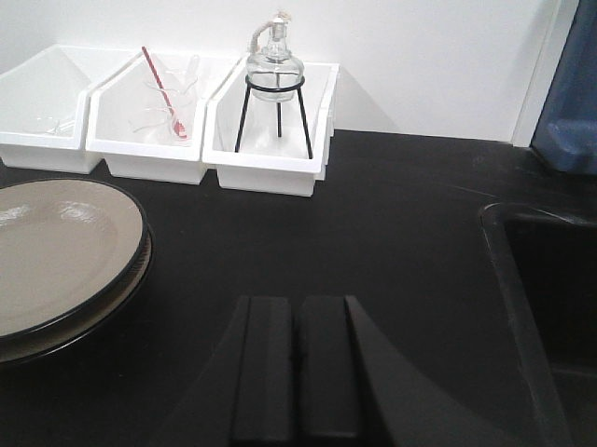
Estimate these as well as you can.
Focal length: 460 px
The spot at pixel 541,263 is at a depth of 621 millimeters.
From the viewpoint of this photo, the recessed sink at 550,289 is 644 millimeters away.
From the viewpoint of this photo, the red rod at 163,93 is 721 millimeters away.
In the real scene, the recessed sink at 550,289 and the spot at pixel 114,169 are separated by 628 millimeters, point to point.
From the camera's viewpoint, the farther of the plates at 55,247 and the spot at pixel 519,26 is the spot at pixel 519,26.
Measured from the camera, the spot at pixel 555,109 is 695 millimeters away.
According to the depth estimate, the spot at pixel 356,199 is 624 millimeters from the camera.
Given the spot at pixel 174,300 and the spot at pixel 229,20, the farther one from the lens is the spot at pixel 229,20.
